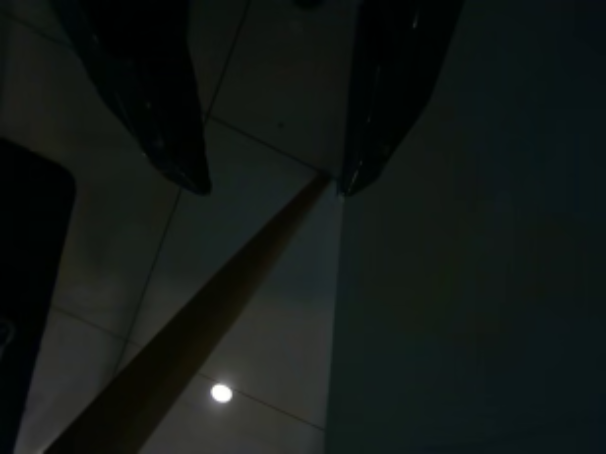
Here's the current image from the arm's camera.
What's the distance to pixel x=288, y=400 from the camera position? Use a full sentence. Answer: From the viewpoint of this photo, pixel x=288, y=400 is 97.1 cm away.
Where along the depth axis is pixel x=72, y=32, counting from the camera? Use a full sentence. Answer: In camera coordinates, pixel x=72, y=32 has a depth of 6.3 cm.
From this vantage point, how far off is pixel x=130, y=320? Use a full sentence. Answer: The range from the camera to pixel x=130, y=320 is 92.6 cm.
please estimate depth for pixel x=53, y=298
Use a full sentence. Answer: The estimated depth of pixel x=53, y=298 from the camera is 94.4 cm.
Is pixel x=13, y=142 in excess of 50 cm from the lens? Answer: Yes
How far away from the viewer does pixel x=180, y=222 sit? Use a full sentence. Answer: The camera is separated from pixel x=180, y=222 by 82.7 cm.
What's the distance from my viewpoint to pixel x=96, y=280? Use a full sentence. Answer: In camera coordinates, pixel x=96, y=280 has a depth of 89.7 cm.
